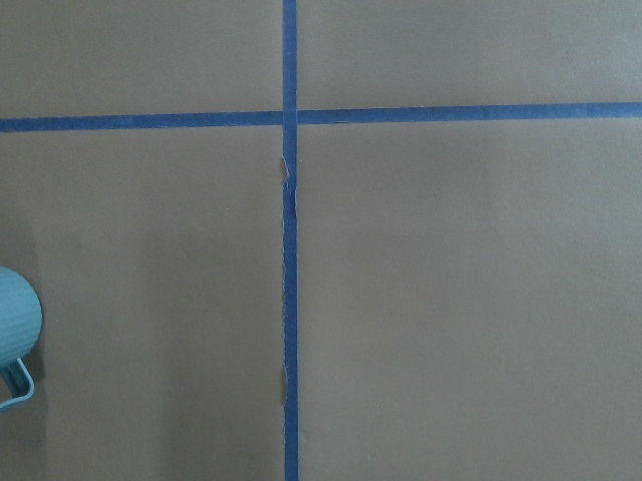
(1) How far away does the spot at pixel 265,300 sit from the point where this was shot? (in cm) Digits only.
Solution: 33.4
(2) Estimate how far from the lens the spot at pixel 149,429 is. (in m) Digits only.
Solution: 0.341
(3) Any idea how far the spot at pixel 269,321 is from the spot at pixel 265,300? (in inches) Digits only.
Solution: 0.6
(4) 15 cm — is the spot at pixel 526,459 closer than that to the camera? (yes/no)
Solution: no
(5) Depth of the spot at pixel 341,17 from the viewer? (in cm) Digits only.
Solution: 32.9
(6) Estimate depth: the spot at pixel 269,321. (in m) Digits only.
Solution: 0.334
